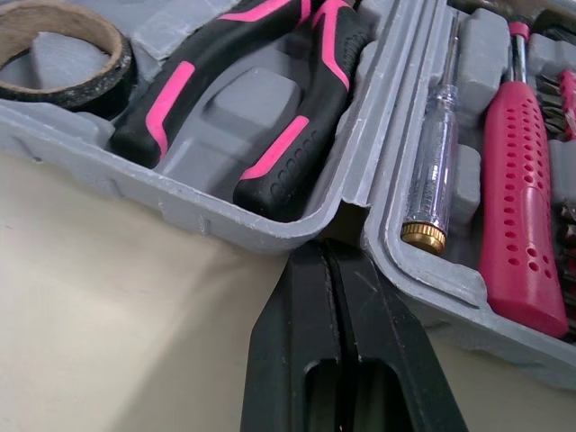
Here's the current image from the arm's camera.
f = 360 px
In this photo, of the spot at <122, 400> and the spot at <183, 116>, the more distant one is the spot at <183, 116>.
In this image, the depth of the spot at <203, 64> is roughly 3.9 inches.
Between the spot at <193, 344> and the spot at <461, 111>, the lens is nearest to the spot at <193, 344>.
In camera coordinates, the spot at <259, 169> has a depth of 3.3 inches.
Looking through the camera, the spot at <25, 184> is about 3.5 inches away.
